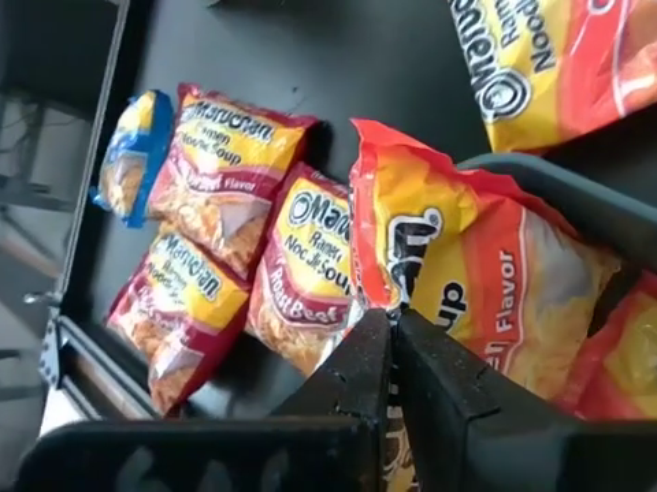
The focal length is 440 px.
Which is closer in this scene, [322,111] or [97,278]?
[322,111]

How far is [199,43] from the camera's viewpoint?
40.4 centimetres

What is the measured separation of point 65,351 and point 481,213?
20.08 inches

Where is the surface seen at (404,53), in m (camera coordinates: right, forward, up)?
(0.045, 0.258, 0.112)

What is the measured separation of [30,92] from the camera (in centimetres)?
237.8

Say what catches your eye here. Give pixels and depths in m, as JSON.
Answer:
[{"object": "orange noodle packet", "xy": [485, 275], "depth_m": 0.124}]

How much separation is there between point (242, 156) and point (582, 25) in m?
0.209

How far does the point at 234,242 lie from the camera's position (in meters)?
0.303

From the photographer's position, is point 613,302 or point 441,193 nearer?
point 441,193

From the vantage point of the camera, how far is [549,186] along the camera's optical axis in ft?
0.457

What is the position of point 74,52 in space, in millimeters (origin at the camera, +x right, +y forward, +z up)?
(-1365, 2453, 1043)

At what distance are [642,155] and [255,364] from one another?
0.255 metres

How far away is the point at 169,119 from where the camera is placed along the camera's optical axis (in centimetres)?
39.1

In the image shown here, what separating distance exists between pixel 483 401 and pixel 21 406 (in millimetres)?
3626

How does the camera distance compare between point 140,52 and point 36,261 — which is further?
point 36,261

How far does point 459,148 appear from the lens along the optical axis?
228 mm

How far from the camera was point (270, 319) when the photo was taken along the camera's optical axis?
24.9cm

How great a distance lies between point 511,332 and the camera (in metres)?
0.128
